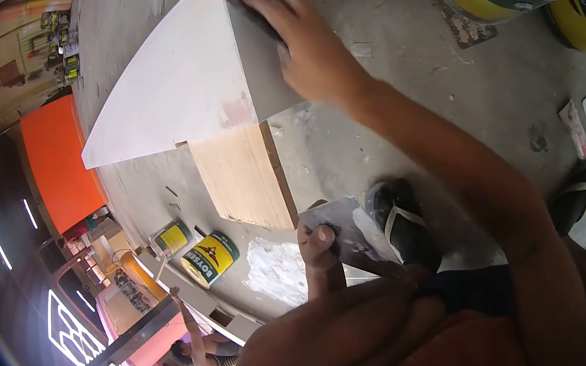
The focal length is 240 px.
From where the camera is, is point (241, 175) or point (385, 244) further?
point (241, 175)

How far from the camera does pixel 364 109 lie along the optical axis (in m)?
0.20

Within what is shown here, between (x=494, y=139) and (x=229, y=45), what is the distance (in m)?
0.42

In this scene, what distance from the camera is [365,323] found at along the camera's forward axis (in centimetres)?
22.2

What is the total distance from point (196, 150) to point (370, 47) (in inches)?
13.25

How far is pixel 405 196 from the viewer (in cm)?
42.4

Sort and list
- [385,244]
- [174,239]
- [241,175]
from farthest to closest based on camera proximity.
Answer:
1. [174,239]
2. [241,175]
3. [385,244]

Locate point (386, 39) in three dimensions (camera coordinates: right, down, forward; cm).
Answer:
(15.4, -23.8, 31.4)

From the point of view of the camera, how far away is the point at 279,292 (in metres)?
0.97

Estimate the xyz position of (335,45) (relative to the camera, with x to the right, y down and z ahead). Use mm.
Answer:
(40, -134, 198)

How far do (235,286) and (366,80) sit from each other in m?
1.30

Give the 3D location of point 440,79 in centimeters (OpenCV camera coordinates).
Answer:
(24.1, -16.5, 30.0)

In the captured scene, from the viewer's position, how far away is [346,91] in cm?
20.1

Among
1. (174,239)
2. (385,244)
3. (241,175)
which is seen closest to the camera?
(385,244)

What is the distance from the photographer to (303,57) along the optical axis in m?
0.19

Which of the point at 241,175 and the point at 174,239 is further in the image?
the point at 174,239

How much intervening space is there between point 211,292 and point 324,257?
182.0cm

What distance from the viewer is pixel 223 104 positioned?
0.801 feet

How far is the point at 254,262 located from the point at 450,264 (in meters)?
0.73

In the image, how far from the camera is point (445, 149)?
0.619ft

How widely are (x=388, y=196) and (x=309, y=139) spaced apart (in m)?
0.21

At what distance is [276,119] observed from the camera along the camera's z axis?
51.0 cm
